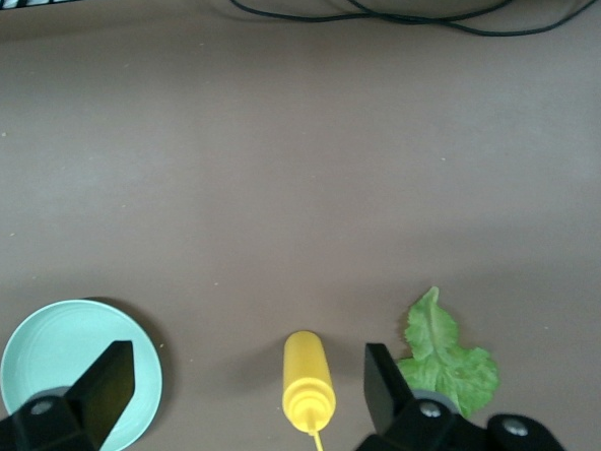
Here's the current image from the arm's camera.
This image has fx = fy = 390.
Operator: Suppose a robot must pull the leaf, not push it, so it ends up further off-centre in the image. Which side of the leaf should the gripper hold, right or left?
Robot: Right.
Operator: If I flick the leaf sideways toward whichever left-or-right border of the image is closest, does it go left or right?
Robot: Right.
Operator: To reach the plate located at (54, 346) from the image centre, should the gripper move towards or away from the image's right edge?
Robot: Away from.
